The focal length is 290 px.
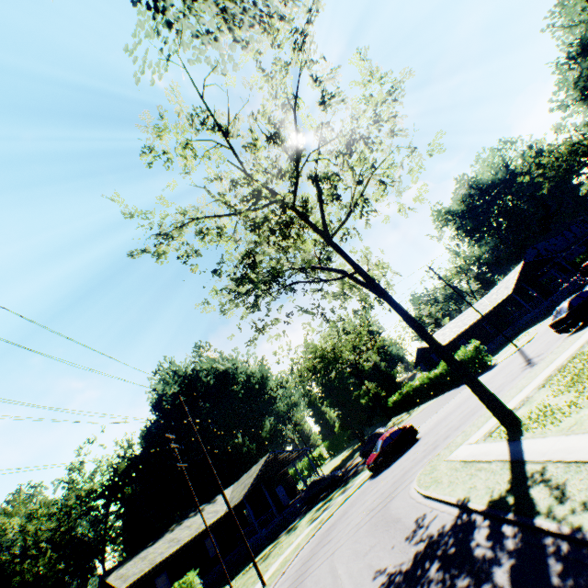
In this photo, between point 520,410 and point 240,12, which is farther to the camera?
point 520,410

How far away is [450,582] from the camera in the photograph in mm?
6578

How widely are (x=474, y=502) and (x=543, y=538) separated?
3049 mm

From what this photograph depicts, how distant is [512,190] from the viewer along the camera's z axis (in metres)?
74.4

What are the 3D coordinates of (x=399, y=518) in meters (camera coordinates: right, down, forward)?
(4.21, 9.00, 11.77)

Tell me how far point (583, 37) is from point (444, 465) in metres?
29.3

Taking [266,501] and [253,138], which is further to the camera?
[266,501]

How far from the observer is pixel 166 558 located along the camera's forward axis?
27.6 m

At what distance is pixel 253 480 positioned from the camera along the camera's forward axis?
31.0 m

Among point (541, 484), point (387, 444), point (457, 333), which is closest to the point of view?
point (541, 484)

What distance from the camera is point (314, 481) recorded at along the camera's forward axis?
3033cm

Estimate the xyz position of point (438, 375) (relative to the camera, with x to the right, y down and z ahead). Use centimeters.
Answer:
(1886, 1060, 3831)

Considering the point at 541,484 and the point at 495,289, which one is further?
the point at 495,289

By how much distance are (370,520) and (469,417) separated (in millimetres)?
9006

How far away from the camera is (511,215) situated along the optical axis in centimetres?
7538

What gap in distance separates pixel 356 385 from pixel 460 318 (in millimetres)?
34999

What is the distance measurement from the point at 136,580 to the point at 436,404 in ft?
106

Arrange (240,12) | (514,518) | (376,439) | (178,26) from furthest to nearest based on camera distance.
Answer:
(376,439) > (178,26) > (240,12) > (514,518)

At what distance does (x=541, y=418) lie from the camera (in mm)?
10906

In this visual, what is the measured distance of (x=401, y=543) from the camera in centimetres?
982

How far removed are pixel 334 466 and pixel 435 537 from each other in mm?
49005

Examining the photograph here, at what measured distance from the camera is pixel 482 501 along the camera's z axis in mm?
8414

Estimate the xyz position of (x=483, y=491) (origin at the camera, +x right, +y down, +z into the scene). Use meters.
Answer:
(5.73, 5.95, 8.88)
